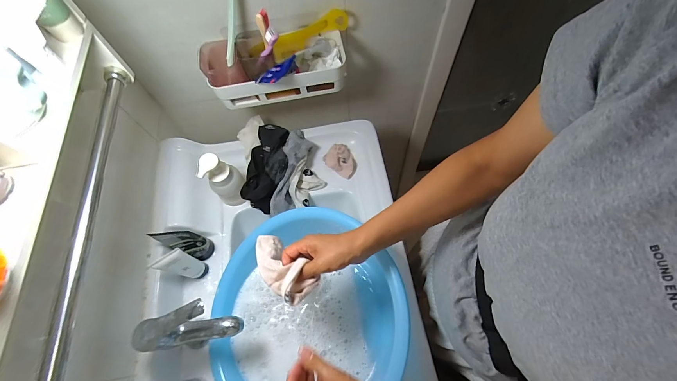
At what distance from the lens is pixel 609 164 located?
8.03 inches

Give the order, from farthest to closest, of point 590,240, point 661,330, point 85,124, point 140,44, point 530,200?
point 140,44
point 85,124
point 530,200
point 590,240
point 661,330

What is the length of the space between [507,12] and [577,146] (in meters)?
0.772

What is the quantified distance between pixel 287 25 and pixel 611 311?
60.9 centimetres

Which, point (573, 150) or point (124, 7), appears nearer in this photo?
point (573, 150)

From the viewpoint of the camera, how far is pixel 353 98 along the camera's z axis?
2.579 ft

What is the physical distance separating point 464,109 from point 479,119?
12.4 centimetres

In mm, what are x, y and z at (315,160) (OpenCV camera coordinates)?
(-55, -73, 716)

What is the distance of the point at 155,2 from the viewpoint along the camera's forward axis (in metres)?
0.502

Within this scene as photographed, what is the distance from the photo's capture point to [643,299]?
0.177 metres

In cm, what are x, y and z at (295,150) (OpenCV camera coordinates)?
(-9.4, -8.6, 64.8)

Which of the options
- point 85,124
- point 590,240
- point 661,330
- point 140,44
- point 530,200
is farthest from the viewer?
point 140,44

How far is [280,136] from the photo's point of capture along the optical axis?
660mm

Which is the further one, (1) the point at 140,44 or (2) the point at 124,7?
(1) the point at 140,44

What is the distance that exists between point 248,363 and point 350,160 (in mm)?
453

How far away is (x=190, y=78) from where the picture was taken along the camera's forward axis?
0.640 m

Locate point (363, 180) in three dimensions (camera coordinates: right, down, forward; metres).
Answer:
(0.056, -0.023, 0.673)

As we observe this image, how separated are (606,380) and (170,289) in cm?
62.6

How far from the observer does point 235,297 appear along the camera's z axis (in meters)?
0.594

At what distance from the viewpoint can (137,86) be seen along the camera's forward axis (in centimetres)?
62.8

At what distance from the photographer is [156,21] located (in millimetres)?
528

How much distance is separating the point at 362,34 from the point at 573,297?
1.900 feet

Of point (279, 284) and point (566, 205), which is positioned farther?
point (279, 284)
